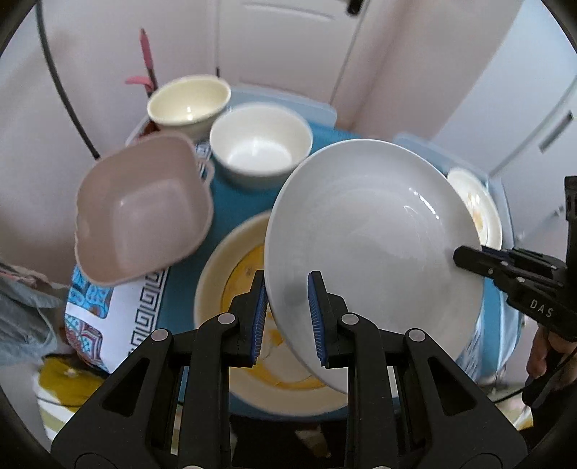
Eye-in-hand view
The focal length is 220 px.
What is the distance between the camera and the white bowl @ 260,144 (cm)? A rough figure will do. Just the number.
28

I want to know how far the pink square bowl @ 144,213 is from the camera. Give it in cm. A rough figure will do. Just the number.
22

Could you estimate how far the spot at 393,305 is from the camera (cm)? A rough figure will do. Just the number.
14

